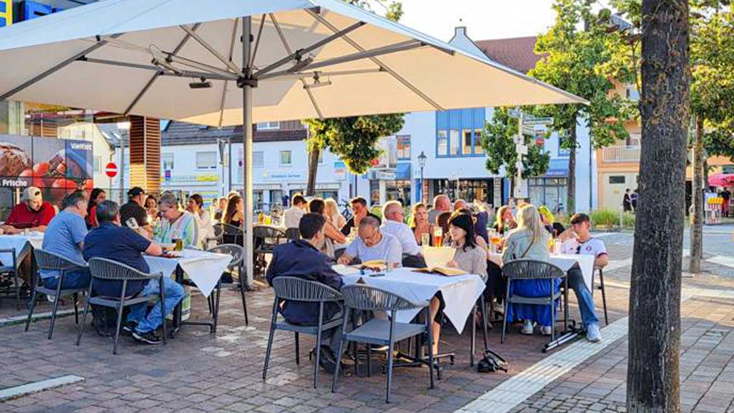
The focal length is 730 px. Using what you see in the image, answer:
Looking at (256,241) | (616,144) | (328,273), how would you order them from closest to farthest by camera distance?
(328,273)
(256,241)
(616,144)

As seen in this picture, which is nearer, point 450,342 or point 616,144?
point 450,342

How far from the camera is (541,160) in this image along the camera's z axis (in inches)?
1362

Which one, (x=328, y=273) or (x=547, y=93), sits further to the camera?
(x=547, y=93)

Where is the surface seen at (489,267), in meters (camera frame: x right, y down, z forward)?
(1.32, 0.66, 7.89)

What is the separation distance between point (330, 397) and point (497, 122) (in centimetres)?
3078

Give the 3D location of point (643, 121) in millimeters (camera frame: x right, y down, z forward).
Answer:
(1487, -456, 3912)

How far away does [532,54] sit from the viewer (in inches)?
1955

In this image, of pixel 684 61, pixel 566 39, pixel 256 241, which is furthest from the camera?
pixel 566 39

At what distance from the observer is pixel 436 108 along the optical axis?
10617 mm

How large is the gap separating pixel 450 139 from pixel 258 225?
36390 mm

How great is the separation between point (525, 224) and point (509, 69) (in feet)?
6.02

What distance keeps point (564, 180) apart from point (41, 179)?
36.1 m

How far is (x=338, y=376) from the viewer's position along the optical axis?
5.78 meters

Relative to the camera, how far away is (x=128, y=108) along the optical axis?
1111cm

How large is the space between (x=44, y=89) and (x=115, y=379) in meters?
5.32

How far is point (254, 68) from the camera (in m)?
9.98

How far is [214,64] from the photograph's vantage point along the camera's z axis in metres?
10.1

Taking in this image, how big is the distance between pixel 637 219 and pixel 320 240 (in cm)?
271

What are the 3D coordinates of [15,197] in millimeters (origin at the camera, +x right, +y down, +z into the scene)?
(-6988, -181, 14484)

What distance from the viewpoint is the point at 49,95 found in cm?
988

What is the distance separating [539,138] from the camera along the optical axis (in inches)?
1369

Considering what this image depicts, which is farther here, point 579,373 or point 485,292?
point 485,292
